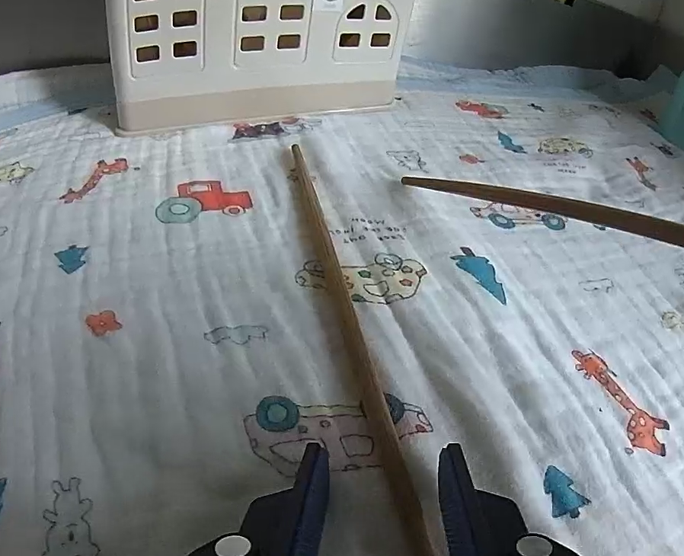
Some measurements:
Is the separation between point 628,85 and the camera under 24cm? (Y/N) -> N
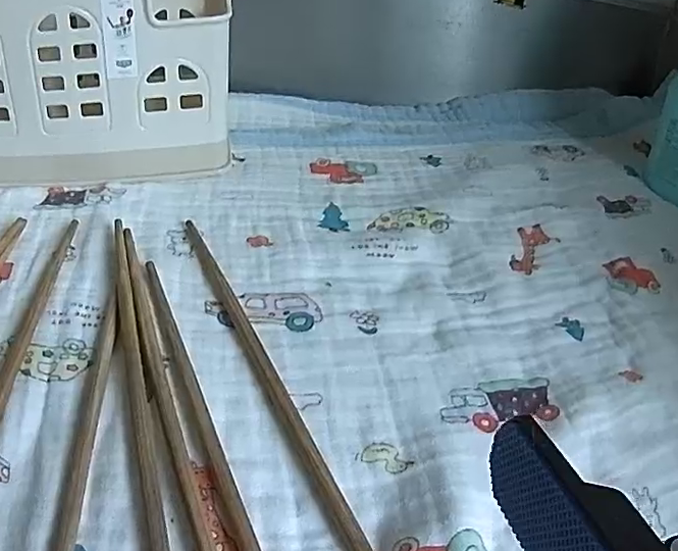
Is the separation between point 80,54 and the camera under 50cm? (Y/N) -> Y
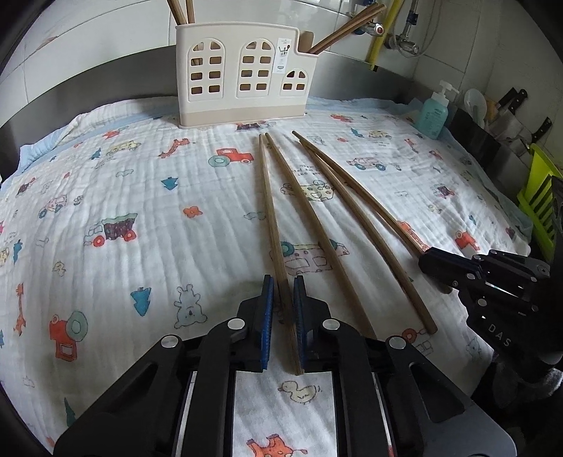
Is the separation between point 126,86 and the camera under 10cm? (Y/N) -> N
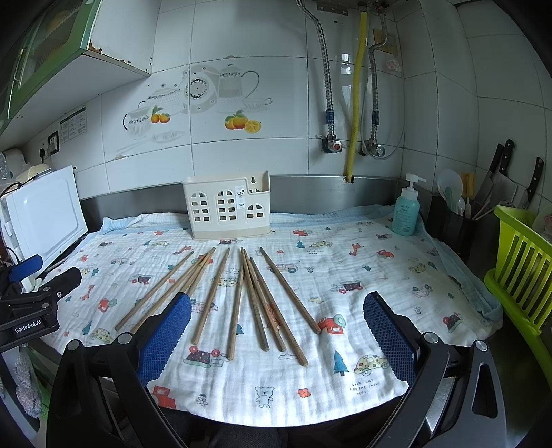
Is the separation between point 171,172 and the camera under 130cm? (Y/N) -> Y
